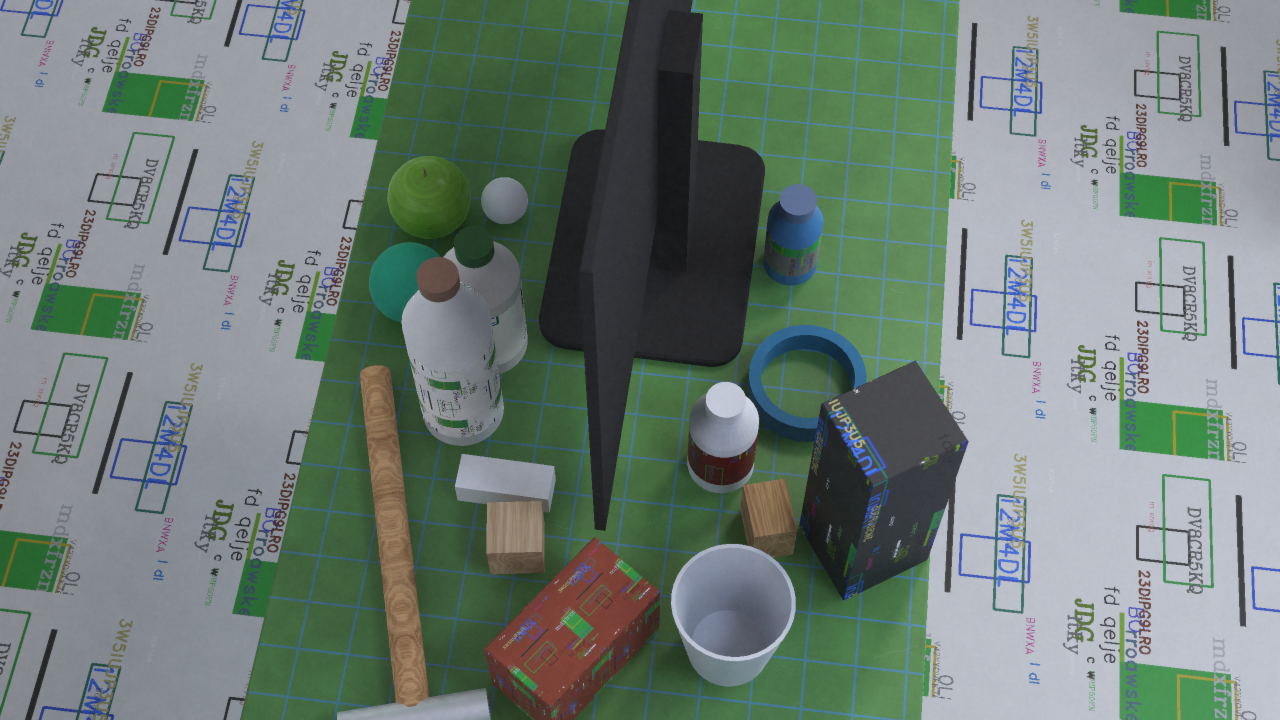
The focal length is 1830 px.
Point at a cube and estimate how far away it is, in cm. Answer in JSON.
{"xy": [515, 537], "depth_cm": 138.9}
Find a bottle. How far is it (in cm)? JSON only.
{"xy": [452, 356], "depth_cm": 134.5}
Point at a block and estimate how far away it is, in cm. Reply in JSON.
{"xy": [504, 481], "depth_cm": 143.0}
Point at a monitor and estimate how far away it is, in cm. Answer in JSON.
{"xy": [622, 230], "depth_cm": 119.2}
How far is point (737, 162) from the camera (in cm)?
159.3
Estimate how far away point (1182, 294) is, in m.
2.543
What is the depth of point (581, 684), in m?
1.318
